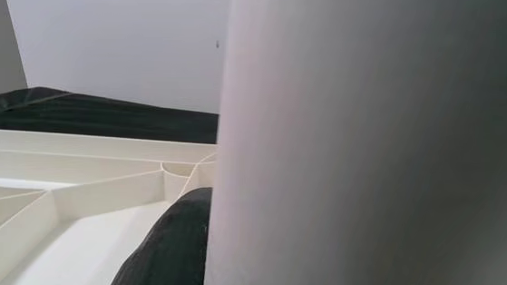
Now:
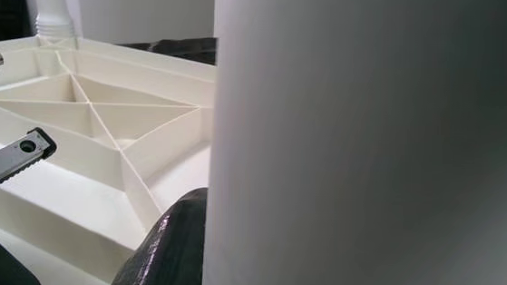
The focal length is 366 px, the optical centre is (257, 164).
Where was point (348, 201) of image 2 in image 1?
out of view
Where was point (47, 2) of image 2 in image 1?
out of view
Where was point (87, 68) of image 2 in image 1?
out of view
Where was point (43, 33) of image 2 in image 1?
out of view
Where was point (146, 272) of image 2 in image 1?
on the gripper
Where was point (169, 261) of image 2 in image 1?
on the gripper
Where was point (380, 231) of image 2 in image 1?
out of view
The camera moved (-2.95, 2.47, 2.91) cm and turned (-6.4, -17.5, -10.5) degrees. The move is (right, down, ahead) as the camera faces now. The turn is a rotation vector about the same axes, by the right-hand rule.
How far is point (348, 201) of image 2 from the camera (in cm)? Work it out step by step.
In image 1: out of view, so can't triangulate
Estimated depth ≈ 5.1 cm
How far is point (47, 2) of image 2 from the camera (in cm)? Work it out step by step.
In image 1: out of view, so can't triangulate
Estimated depth ≈ 51.0 cm
